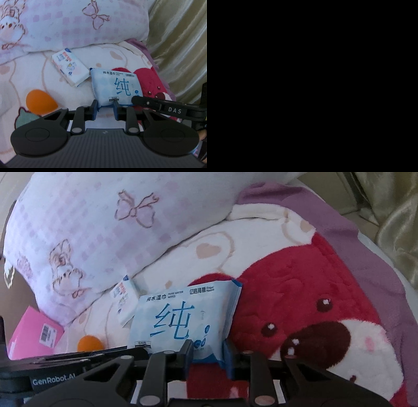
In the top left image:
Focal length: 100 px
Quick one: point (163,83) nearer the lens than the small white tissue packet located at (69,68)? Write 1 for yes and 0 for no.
0

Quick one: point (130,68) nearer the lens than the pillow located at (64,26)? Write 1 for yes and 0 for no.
0

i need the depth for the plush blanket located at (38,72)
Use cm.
About 16.1 cm.

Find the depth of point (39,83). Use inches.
It's about 6.0 in away.

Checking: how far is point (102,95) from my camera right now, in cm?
That's 15.6 cm.

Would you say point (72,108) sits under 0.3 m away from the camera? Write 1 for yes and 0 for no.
1

